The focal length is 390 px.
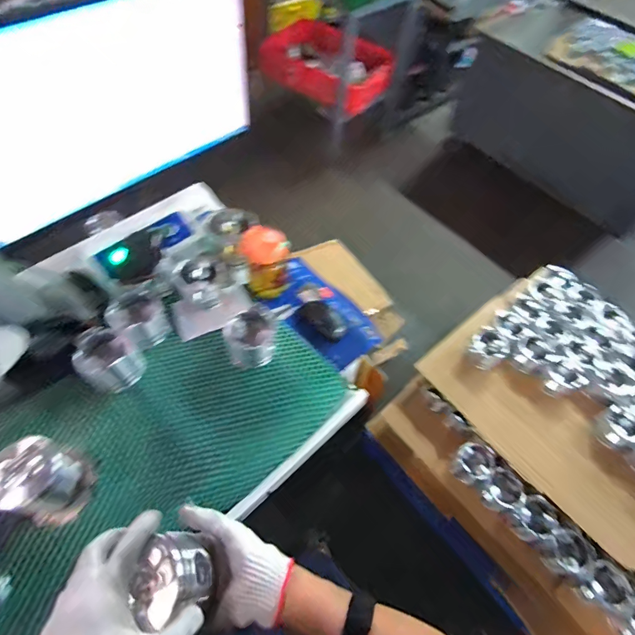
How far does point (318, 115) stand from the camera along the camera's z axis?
2.126m

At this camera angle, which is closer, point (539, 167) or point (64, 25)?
point (64, 25)

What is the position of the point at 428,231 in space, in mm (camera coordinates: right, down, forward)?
(596, -461, 2111)

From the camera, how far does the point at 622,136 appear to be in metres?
1.824

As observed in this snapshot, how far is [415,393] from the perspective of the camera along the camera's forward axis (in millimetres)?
1227

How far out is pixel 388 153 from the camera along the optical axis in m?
2.254

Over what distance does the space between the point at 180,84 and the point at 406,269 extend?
1.710m

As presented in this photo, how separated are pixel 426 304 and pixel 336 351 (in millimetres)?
1536

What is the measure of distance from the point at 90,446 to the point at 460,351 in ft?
3.213

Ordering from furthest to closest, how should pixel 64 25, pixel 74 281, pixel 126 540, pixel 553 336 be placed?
pixel 553 336, pixel 74 281, pixel 64 25, pixel 126 540

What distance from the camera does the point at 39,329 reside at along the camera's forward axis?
0.717m

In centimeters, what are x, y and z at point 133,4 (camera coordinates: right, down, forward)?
(-24.5, -41.8, 52.4)

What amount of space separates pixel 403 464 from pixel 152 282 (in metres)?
0.916

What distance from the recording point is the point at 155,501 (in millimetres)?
673

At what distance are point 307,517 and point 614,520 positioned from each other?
87.3cm

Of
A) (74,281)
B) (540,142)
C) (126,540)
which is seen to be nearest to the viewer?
(126,540)

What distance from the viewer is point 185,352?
77.6cm

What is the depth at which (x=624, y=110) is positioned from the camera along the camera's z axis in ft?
5.815

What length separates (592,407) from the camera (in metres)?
1.101

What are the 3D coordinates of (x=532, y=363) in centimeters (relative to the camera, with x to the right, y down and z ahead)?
(62.8, 13.6, 114.8)

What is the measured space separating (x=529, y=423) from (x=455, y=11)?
2.132m

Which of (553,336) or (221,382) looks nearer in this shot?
(221,382)

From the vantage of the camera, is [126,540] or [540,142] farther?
[540,142]
